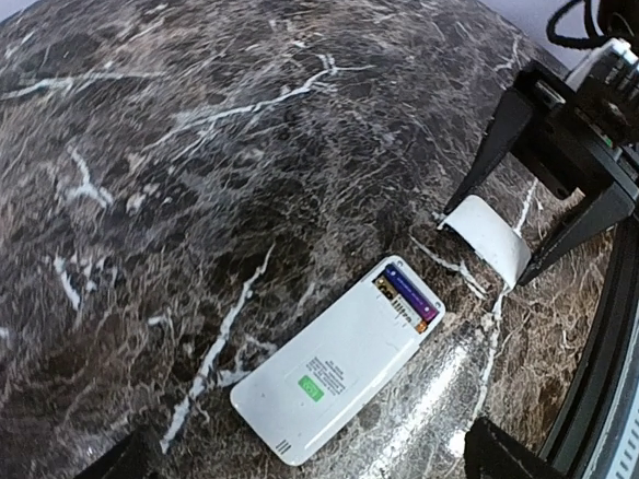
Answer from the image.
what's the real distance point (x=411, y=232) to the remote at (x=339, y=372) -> 0.118 metres.
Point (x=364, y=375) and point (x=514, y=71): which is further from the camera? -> Point (x=514, y=71).
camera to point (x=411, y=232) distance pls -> 0.264 metres.
